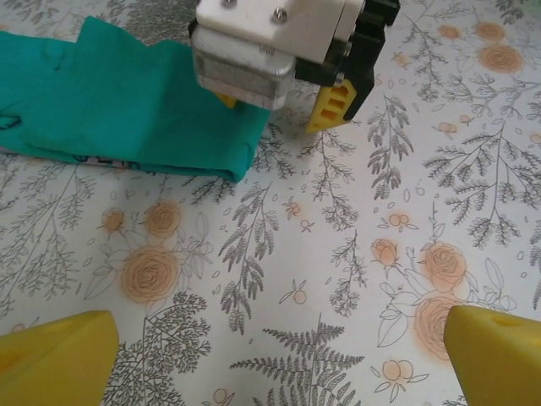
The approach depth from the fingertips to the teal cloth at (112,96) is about 22.4 centimetres.
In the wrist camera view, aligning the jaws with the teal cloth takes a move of 14.2 centimetres to the left and 3.2 centimetres up.
